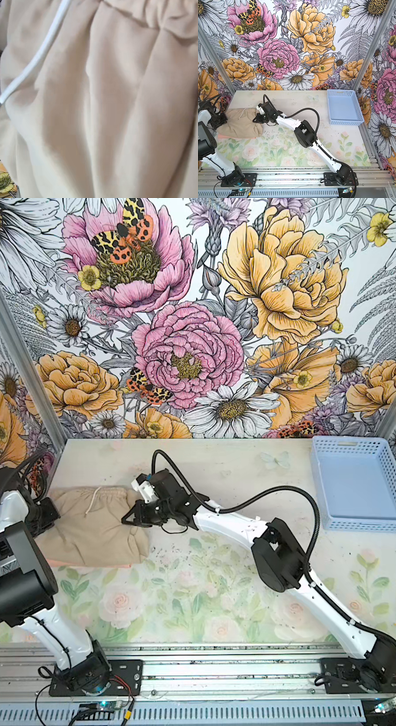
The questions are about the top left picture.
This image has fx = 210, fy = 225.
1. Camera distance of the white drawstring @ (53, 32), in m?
0.125 metres.
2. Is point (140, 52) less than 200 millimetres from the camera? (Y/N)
Y.
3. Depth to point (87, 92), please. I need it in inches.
4.1 inches.
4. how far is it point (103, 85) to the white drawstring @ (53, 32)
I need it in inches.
2.1 inches.
